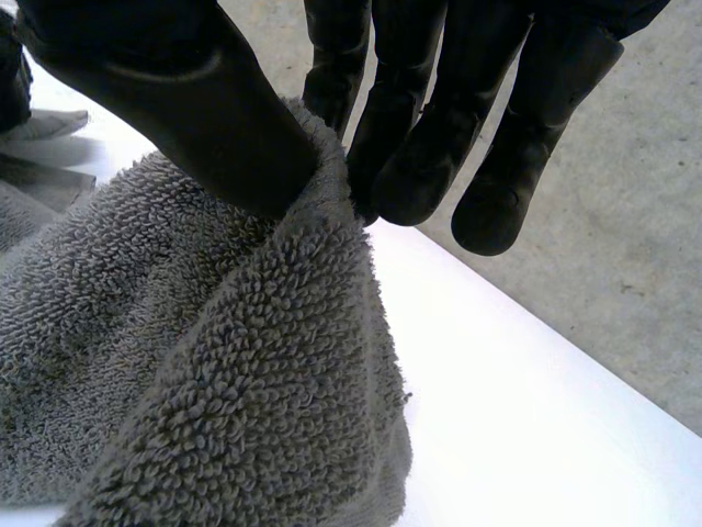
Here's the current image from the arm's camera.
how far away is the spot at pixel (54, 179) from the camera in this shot 40.8 cm
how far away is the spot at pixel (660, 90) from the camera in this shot 49.7 cm
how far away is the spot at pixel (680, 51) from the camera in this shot 47.9 cm
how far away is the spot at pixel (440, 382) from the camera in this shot 46.8 cm
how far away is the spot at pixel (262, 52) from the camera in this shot 75.8 cm
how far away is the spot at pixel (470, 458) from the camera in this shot 41.7 cm
